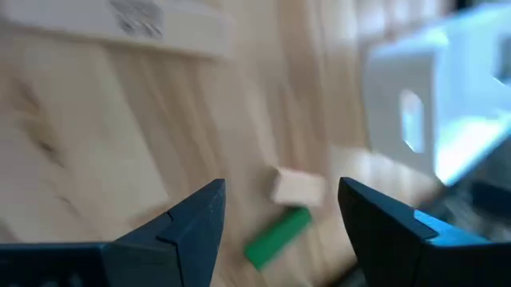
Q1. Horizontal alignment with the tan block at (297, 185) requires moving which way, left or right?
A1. The tan block at (297, 185)? right.

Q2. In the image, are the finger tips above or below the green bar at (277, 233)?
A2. In the image, the finger tips are above the green bar at (277, 233).

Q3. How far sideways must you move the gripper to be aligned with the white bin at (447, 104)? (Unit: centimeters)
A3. Looks like 25.9 centimeters right.

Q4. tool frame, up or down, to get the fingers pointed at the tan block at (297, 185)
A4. You'd move down.

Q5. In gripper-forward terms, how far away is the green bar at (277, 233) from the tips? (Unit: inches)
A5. The green bar at (277, 233) is 4.4 inches ahead.

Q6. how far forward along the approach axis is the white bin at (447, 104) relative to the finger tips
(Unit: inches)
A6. 10.6 inches more.

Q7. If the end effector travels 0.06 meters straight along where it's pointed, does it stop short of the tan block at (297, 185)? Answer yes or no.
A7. yes

